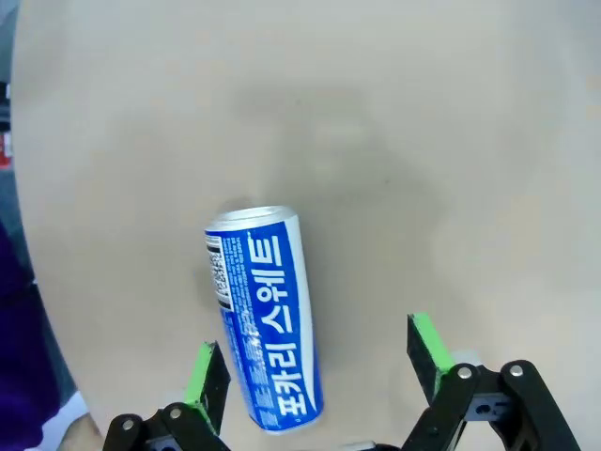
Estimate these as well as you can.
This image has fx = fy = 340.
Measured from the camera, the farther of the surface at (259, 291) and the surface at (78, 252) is the surface at (78, 252).
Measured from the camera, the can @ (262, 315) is 6.8 inches away.
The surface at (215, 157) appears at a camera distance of 8.0 inches.
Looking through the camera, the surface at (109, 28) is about 7.3 inches away.
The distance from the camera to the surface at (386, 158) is 7.7 inches.
